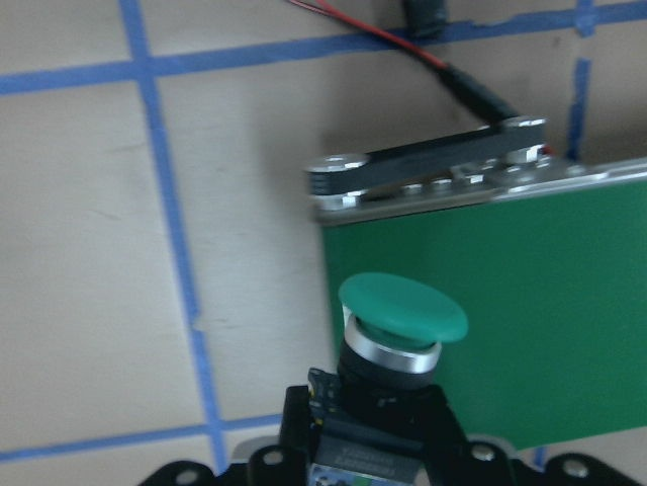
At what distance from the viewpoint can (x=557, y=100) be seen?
0.275 meters

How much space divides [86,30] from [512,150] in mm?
225

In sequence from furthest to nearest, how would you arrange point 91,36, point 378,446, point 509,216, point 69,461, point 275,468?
point 69,461
point 91,36
point 509,216
point 378,446
point 275,468

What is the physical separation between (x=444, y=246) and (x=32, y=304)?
0.817 feet

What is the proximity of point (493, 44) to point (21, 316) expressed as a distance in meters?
0.325

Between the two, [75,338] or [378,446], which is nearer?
[378,446]

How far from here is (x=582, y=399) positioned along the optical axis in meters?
0.261

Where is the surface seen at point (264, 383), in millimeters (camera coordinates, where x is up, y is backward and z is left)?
(-96, -325, 43)

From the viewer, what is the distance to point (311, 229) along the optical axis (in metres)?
0.287

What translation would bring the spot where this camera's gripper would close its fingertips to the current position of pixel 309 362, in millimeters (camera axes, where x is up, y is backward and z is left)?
(-24, -162, 24)

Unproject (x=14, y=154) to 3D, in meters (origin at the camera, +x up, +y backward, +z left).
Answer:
(0.050, -0.257, 0.171)

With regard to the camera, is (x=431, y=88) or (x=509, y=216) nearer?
(x=509, y=216)

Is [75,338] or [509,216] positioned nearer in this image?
[509,216]

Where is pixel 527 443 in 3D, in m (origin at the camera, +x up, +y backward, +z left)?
(-0.114, -0.269, -0.115)

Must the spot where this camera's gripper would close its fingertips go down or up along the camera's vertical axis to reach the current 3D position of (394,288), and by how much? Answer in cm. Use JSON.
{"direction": "up", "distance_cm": 4.3}

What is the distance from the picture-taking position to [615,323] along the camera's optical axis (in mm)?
246

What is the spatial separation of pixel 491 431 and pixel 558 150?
171mm

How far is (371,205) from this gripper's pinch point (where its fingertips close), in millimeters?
93

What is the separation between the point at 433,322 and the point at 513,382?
13.7 centimetres

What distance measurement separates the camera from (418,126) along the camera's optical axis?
0.894 ft

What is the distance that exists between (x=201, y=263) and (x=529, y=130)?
0.655 feet

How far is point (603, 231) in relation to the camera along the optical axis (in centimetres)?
22.7

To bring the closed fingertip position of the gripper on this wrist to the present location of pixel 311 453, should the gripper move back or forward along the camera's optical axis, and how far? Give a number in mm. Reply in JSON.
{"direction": "back", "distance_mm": 22}

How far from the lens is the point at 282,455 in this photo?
0.372 ft

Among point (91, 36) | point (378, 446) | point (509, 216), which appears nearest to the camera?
point (378, 446)

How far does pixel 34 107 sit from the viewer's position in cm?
25.0

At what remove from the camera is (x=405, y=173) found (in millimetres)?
215
